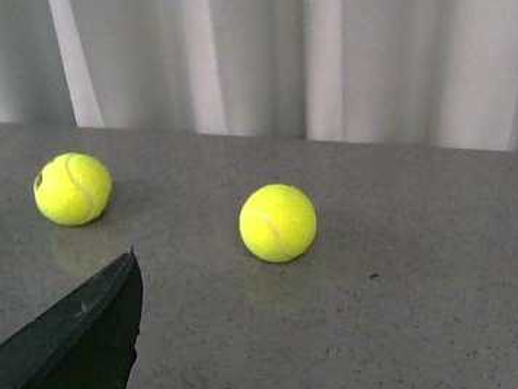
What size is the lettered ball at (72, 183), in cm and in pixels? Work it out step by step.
Actual size ≈ 6.7 cm
Edge pixels: (72, 153), (72, 225)
Size in the image = 225 - 153 = 72 px
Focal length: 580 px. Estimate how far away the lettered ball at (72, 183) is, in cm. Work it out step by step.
Depth = focal length · actual size / size in the image = 580 · 6.7 / 72 = 54.0 cm
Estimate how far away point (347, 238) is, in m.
0.551
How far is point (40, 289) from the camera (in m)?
0.490
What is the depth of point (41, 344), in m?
0.075
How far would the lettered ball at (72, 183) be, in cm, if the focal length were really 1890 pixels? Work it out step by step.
Depth = focal length · actual size / size in the image = 1890 · 6.7 / 72 = 175.9 cm
